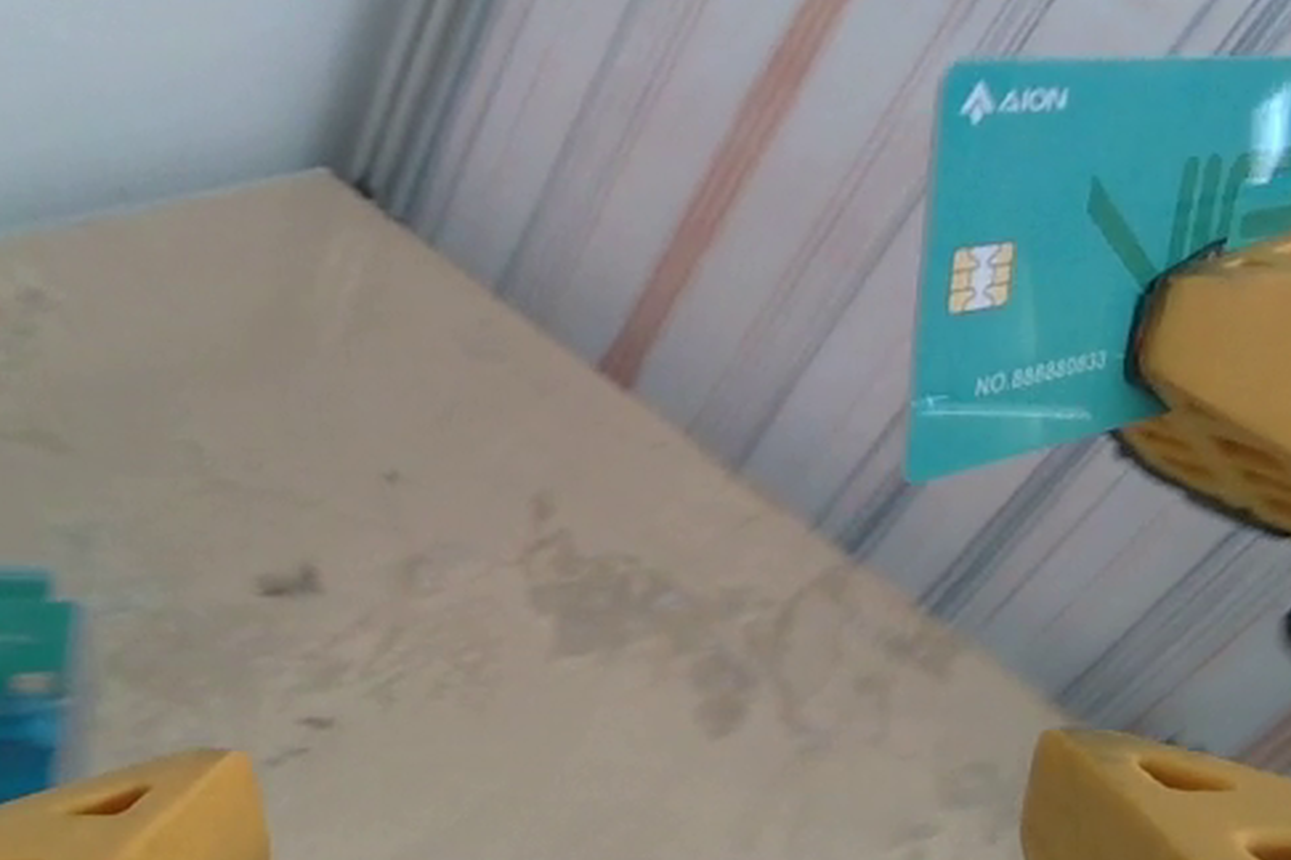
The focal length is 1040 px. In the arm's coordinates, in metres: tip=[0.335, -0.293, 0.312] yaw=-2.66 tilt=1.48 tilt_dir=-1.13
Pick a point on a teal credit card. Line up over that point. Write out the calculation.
Teal credit card: at (1101, 253)
Where the gripper would land: below the image
Offset right in the image ≈ 0.051 m
Offset up in the image ≈ 0.073 m
Image right, in the arm's axes = (cos(yaw), sin(yaw)) = (cos(-2.66), sin(-2.66)) = (-0.886, -0.463)
Image up, in the arm's axes = (-sin(yaw), cos(yaw)) = (0.463, -0.886)
Move = offset right × image right + offset up × image up = 0.051 × (-0.886, -0.463) + 0.073 × (0.463, -0.886) = (-0.011, -0.088) m
Goal = tip + move = (0.335, -0.293) + (-0.011, -0.088) = (0.324, -0.381) m
Distance to move = √((-0.011)² + (-0.088)²) = 0.089 m
Lined up already (within 0.02 m)? 0.089 ≥ 0.02, so no
